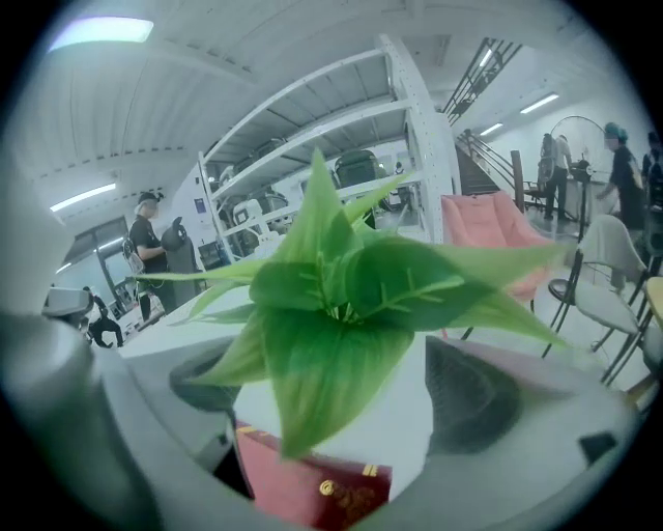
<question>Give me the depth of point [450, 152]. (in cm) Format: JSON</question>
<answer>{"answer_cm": 209.7}</answer>
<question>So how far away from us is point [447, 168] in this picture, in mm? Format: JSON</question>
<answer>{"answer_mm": 920}</answer>
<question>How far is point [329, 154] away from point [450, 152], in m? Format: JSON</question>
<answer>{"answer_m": 2.582}</answer>
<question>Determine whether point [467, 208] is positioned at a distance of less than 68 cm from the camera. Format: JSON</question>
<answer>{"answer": false}</answer>
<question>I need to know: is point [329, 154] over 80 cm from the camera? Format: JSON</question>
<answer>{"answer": true}</answer>
